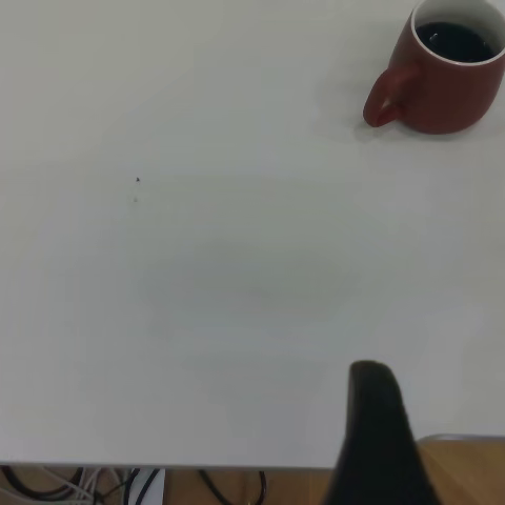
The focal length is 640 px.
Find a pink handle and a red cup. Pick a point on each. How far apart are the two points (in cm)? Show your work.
Pink handle: at (383, 109), depth ≈ 53.9 cm
Red cup: at (435, 94), depth ≈ 51.4 cm
Difference in the image plane ≈ 3.7 cm
Depth difference = 53.9 − 51.4 = 2.5 cm
Distance = √(difference in the image plane² + depth difference²) = √(3.7² + 2.5²) = 4.5 cm
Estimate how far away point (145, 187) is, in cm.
54.8
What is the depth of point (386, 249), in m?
0.525
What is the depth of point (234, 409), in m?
0.471
